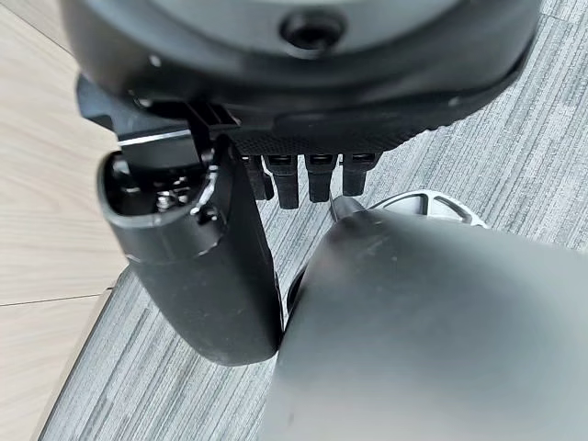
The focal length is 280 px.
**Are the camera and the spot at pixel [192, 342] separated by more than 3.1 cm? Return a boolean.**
true

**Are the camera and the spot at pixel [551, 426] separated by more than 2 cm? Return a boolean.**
true

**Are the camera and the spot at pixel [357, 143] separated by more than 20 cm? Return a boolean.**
false

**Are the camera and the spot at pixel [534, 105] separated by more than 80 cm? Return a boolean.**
false

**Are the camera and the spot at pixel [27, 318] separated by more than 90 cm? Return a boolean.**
false

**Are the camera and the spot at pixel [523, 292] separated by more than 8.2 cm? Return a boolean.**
false

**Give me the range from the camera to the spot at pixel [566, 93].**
51.2 cm

